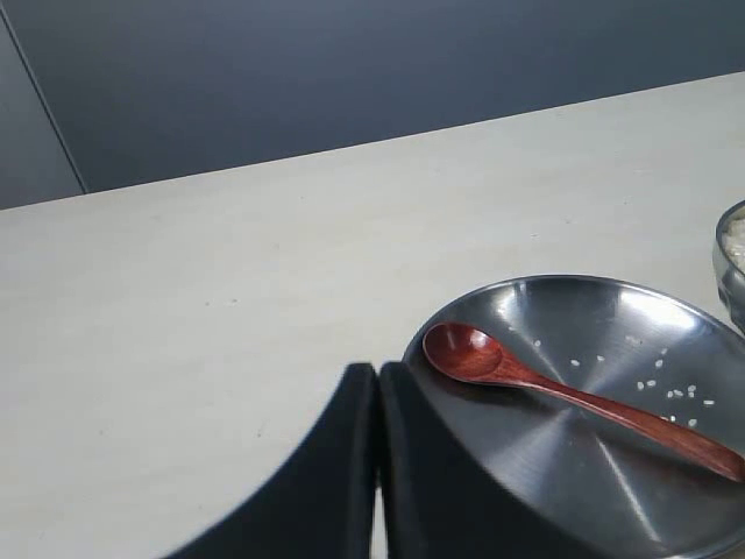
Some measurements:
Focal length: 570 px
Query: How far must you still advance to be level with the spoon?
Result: 21.5 centimeters.
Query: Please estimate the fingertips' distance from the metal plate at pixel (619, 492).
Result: 21.7 centimeters.
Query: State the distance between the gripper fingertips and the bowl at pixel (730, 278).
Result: 27.7 centimeters.
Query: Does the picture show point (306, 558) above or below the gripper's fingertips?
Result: Below.
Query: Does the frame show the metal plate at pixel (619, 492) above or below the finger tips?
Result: Below.
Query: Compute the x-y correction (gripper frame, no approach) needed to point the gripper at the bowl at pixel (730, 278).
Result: 19.5 centimeters to the right / 5.2 centimeters down.
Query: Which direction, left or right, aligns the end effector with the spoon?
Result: Right.
